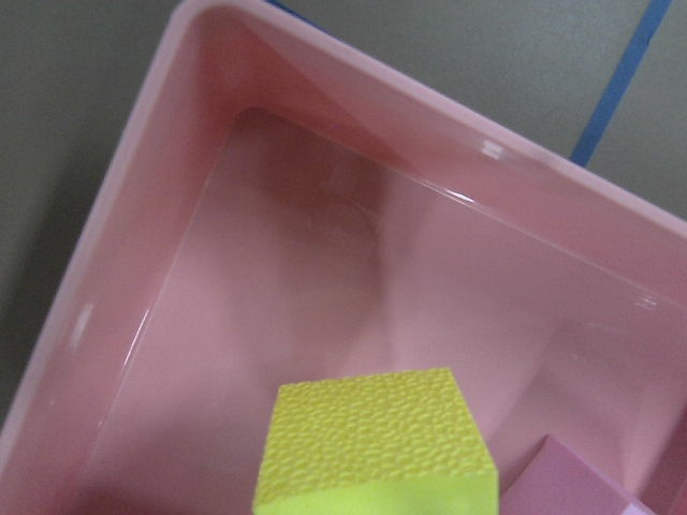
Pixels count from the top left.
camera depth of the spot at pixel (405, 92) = 0.124 metres
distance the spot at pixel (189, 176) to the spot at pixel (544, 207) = 0.135 metres
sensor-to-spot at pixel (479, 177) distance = 0.180 metres
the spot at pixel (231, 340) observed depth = 0.233 metres
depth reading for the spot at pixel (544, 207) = 0.181 metres
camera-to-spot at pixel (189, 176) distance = 0.195 metres
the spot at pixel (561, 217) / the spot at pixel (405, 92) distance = 0.093 metres
